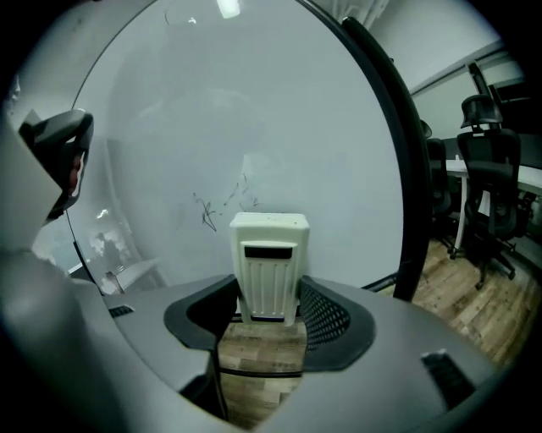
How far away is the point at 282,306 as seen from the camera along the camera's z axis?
10.4cm

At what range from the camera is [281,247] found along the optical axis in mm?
97
